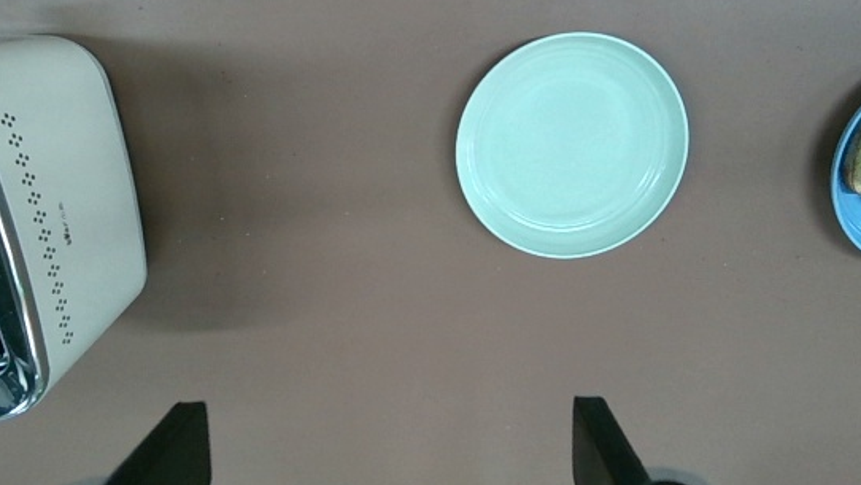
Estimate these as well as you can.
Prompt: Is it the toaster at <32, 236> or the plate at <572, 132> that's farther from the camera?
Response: the plate

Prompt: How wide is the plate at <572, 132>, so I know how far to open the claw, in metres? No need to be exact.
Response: 0.20 metres

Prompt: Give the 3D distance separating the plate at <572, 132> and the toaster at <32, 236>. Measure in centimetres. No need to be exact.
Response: 42 centimetres

